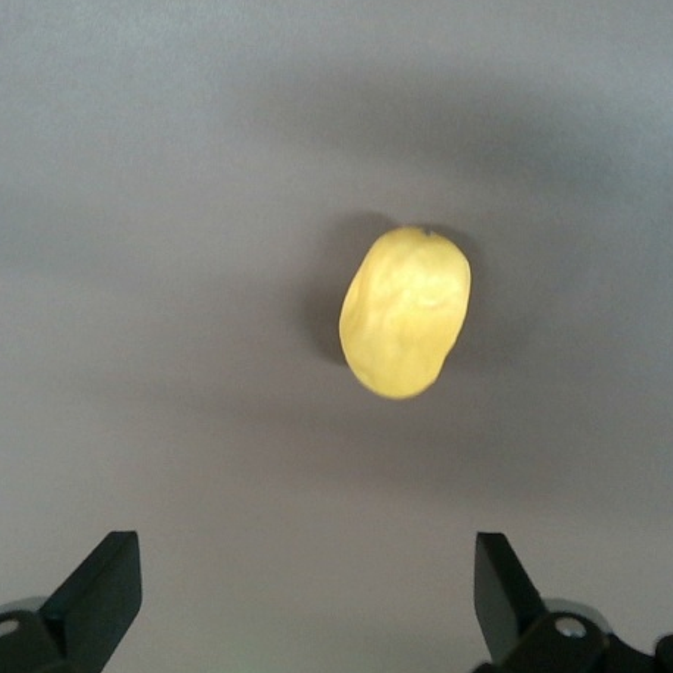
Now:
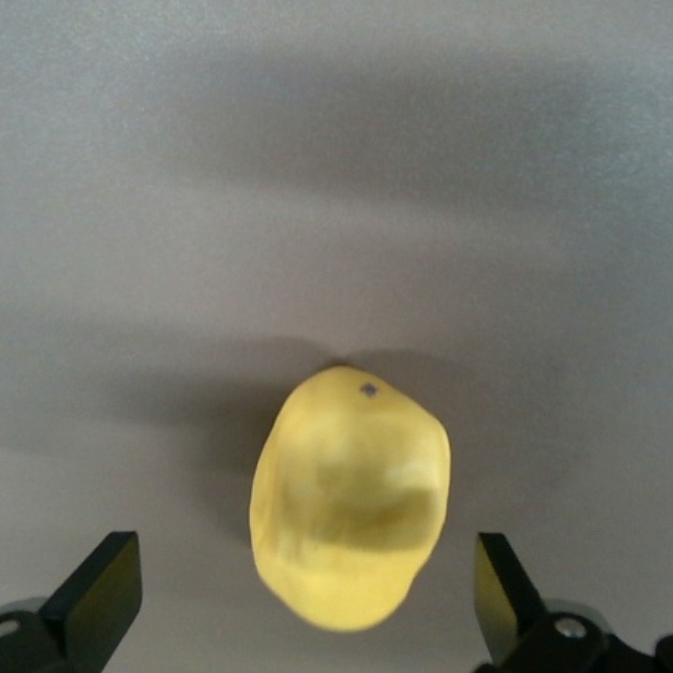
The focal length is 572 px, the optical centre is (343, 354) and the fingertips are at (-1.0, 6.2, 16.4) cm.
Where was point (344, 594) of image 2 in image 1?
[401, 363]
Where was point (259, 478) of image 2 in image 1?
[349, 298]
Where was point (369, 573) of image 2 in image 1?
[417, 347]
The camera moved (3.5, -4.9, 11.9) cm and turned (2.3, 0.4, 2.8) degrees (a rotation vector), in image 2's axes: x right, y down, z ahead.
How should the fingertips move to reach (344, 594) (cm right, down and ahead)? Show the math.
Match in image 1: (401, 363)
Lens distortion: small
With the camera's turn undone = (401, 363) rotated by (-2.3, -0.4, -2.8) degrees = (398, 383)
Parallax in y = 383 − 594 = -211 px
Pixels from centre = 383 − 354 = 29 px
Depth = (focal length × move down − pixels from centre × move ahead) ÷ parallax = (572 × (-4.9) − 29 × 11.9) ÷ (-211) = (-2802.8 − 345.1) ÷ (-211) = -3147.9 ÷ (-211) = 14.9 cm
Right of the camera = (x − centre x) × depth ÷ focal length = (344 − 343) × 14.9 ÷ 572 = 0.0 cm
Down from the camera = (y − centre y) × depth ÷ focal length = (594 − 354) × 14.9 ÷ 572 = 6.3 cm
Offset = (right, down, depth) − fingertips = (0.0, 6.3, 14.9) − (-1.0, 6.2, 16.4) = (1.0, 0.1, -1.5) cm
Is that point where the fingertips would close? yes
